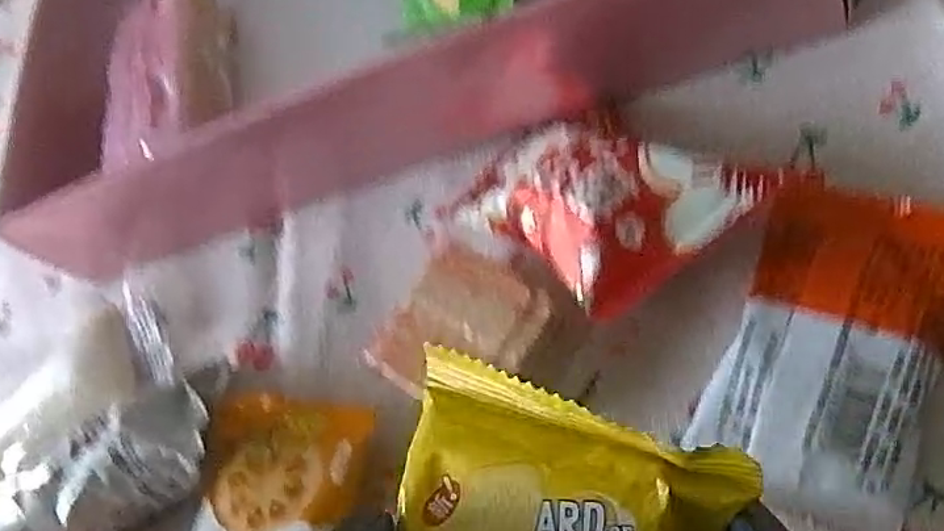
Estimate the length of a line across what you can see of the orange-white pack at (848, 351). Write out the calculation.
Physical size: about 4.3 cm
Edges: (742, 316), (933, 380)
Size in pixels = sqrt((933 - 742)^2 + (380 - 316)^2) = 201 px
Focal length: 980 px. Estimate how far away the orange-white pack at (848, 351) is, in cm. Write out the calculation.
Depth = focal length * physical size / size in pixels = 980 * 4.3 / 201 = 21.0 cm
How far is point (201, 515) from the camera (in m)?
0.24
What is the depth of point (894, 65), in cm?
23.0
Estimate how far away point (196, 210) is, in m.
0.27
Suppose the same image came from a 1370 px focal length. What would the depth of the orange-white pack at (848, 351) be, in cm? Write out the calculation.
Depth = focal length * physical size / size in pixels = 1370 * 4.3 / 201 = 29.3 cm
